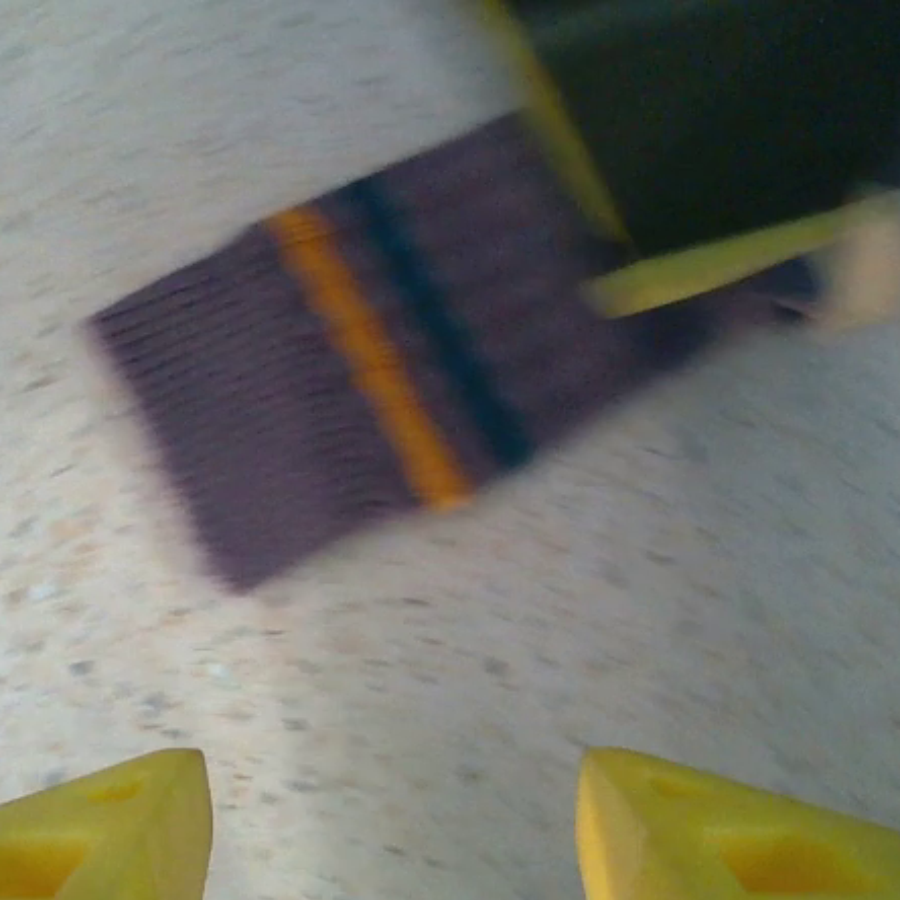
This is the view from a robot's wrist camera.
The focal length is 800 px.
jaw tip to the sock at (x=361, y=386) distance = 10.3 cm
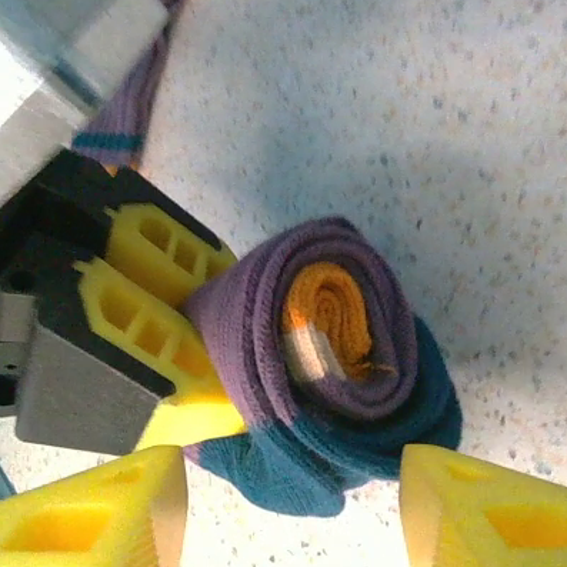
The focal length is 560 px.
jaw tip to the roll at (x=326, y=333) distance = 4.0 cm
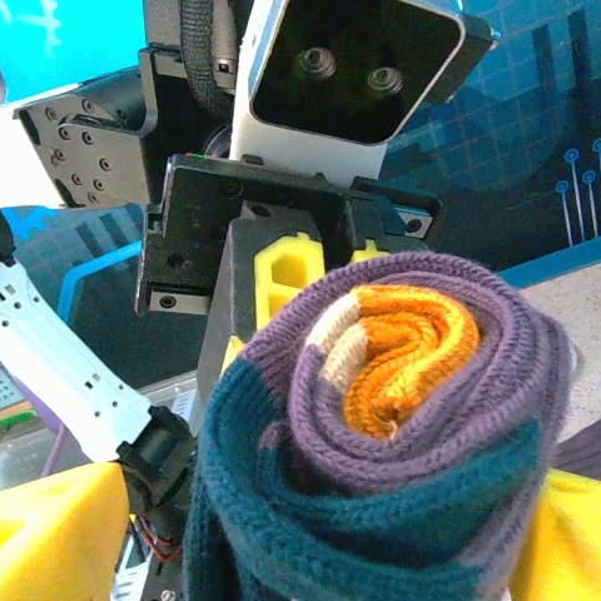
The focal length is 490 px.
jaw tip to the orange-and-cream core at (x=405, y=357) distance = 3.5 cm
